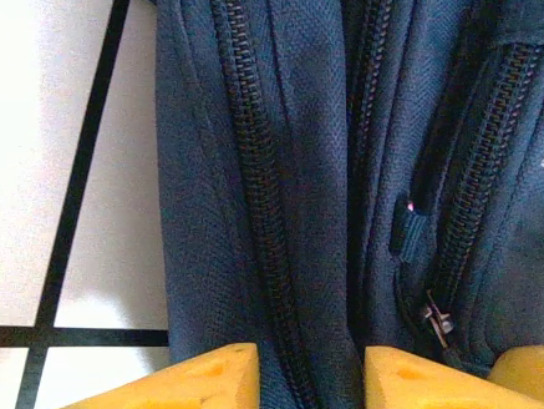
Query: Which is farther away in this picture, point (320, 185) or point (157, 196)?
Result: Point (157, 196)
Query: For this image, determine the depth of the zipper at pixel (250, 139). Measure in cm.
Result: 9.3 centimetres
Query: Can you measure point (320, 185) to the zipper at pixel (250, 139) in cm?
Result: 1.6 centimetres
